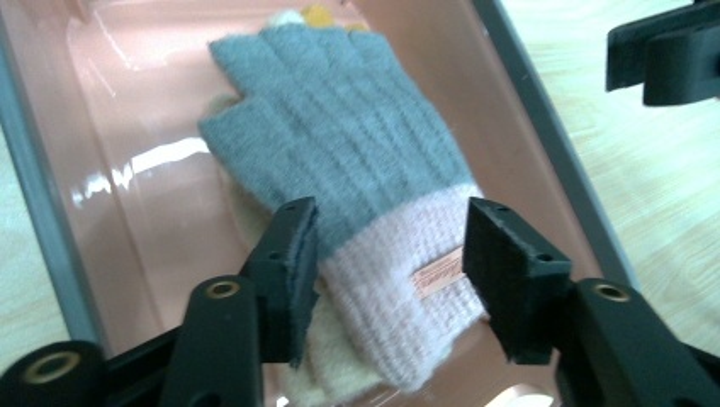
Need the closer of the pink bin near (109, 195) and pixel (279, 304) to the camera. pixel (279, 304)
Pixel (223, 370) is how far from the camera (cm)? 4.8 cm
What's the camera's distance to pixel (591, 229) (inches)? 6.7 in
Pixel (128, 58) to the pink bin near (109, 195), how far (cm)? 7.2 cm
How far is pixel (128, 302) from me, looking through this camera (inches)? 6.3 in
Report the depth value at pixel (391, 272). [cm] 13.0 cm
